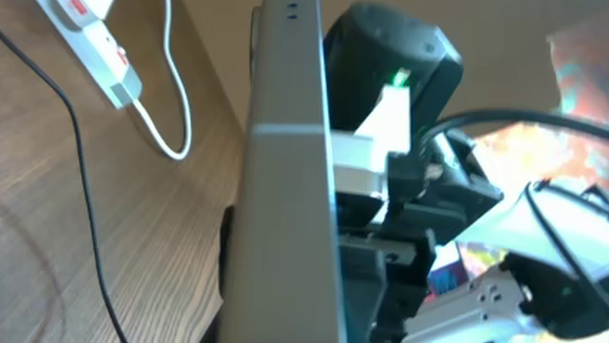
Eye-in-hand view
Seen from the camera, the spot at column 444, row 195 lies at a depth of 287 mm.
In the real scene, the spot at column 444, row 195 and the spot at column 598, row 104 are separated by 2754 mm, point to point.
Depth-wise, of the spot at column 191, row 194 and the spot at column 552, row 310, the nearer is the spot at column 552, row 310.
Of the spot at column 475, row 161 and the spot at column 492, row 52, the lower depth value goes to the spot at column 475, row 161.
